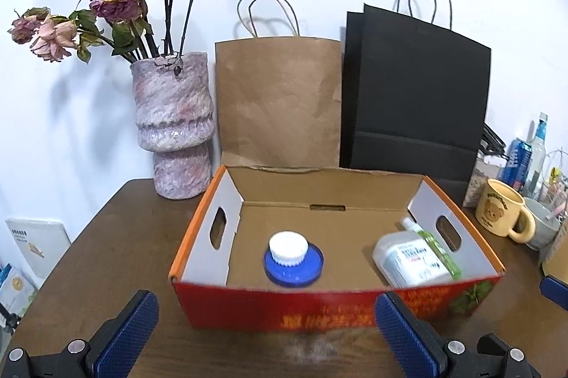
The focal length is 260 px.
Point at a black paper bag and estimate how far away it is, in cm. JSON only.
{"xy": [423, 83], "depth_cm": 29.0}
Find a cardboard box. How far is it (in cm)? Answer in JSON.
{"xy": [342, 211], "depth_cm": 39.0}
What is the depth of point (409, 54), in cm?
27.1
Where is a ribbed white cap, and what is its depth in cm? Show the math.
Location: (289, 246)
Edge pixels: (269, 248), (308, 248)
Span in pixels = 308 − 269 = 39 px
Physical span ≈ 4.1 cm
Distance = focal length × physical span / span in pixels = 260 × 4.1 / 39 = 27.3 cm
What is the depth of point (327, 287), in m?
0.26
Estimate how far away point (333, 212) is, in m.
0.39
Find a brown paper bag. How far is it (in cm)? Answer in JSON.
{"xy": [278, 87], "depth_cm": 35.7}
